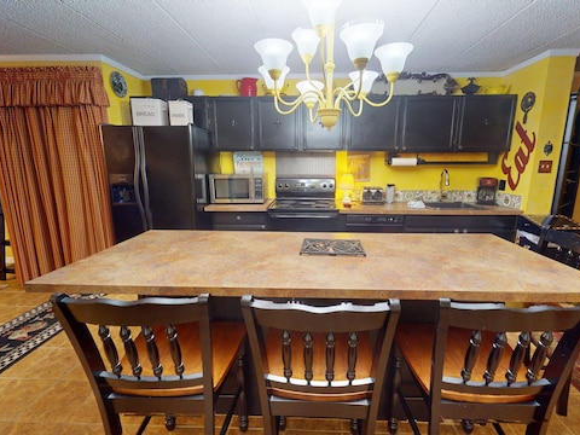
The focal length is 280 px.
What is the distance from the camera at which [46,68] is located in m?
2.96

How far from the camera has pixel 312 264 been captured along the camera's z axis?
1294 mm

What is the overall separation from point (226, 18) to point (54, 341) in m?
2.80

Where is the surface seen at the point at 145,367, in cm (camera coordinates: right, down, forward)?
(-56, 59, 114)

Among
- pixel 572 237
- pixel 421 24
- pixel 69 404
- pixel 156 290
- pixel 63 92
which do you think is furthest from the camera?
pixel 63 92

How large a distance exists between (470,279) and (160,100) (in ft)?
10.6

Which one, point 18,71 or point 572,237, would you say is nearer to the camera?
point 572,237

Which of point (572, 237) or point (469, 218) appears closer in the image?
point (572, 237)

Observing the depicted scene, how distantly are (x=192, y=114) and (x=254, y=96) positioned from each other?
2.38 feet

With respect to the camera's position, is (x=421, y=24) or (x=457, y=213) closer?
(x=421, y=24)

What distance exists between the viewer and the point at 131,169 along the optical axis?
9.83 feet

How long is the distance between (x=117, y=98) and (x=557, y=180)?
187 inches

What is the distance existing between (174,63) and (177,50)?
41cm

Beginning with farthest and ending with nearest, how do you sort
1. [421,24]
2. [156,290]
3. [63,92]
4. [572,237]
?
[63,92], [421,24], [572,237], [156,290]

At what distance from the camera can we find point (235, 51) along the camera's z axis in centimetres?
274

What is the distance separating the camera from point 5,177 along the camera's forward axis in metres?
3.17

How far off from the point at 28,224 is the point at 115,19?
2.44m

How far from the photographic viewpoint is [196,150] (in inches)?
118

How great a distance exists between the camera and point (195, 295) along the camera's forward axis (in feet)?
3.80

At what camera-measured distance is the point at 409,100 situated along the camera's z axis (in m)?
3.11

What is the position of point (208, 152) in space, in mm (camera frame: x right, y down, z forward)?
(-937, -754, 3369)

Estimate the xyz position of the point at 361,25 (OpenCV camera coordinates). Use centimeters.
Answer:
(31, -82, 119)

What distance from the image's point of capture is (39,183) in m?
3.21
